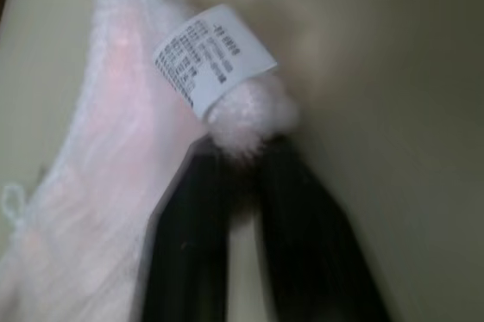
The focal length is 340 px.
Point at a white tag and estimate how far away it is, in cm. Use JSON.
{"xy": [212, 52], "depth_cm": 8.3}
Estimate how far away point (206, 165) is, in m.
0.069
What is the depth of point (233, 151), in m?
0.076
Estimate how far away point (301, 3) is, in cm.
8.5
